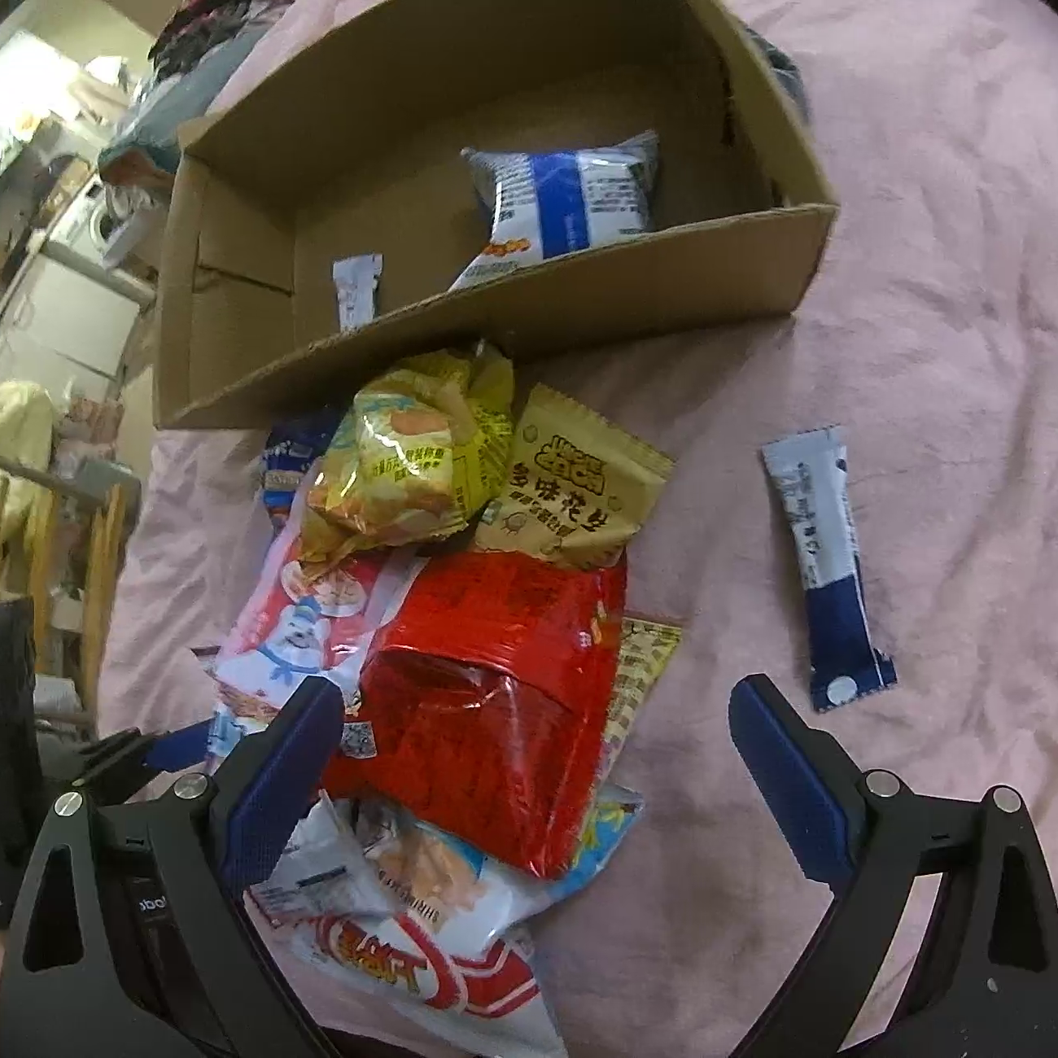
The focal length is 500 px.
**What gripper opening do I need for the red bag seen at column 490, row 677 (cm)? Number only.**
6.8

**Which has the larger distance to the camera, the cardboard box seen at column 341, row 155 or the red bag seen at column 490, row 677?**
cardboard box

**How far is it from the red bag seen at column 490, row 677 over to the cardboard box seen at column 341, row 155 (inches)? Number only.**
12.5

